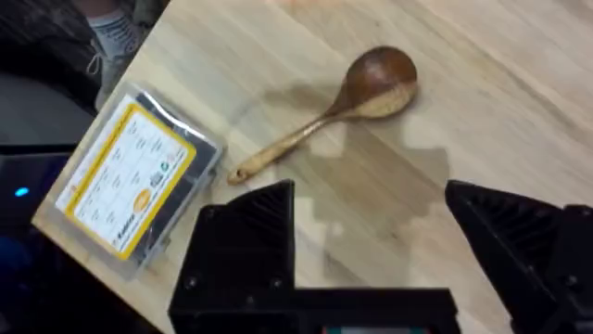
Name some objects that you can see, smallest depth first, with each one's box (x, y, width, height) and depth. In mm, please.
1. wooden spoon: [227, 46, 190, 139]; 367 mm
2. clear plastic case: [52, 83, 171, 195]; 392 mm

